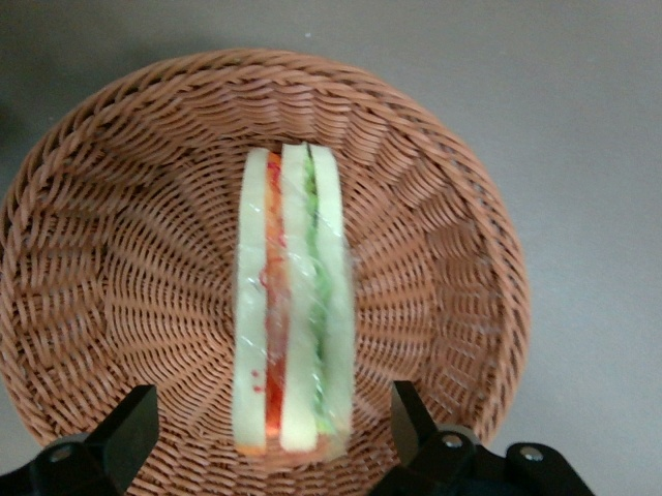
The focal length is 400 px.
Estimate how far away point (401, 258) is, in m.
0.249
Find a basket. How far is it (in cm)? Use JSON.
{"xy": [118, 231], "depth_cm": 24.7}
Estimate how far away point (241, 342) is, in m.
0.175
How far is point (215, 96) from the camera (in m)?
0.198
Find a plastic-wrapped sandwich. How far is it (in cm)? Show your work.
Position in the image: (293, 392)
Edges: (234, 303), (352, 305)
Apparent size = √((352 − 234)² + (305 − 303)²) = 118 px
Physical size ≈ 5.4 cm
Distance = focal length × physical size / apparent size = 400 × 5.4 / 118 = 18.3 cm
